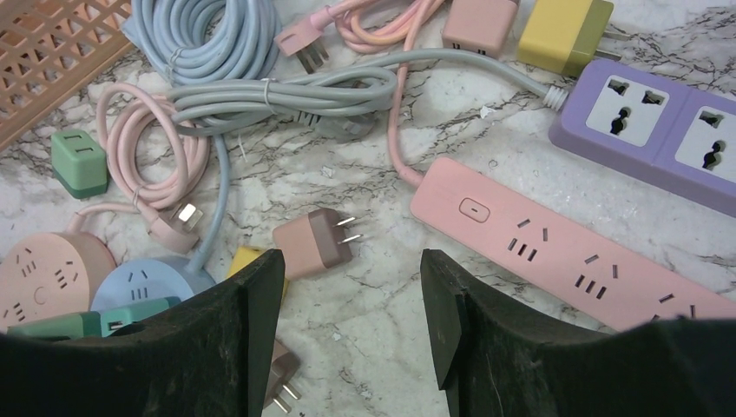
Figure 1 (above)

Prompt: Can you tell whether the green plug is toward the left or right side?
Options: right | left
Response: left

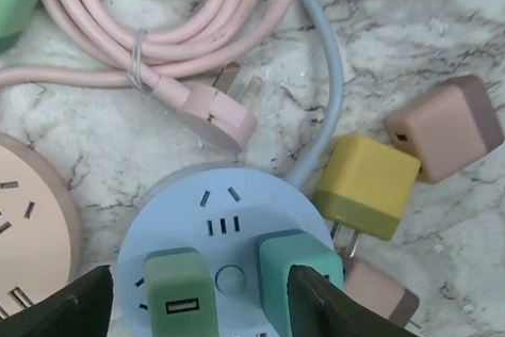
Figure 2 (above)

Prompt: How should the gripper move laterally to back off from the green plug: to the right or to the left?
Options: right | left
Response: right

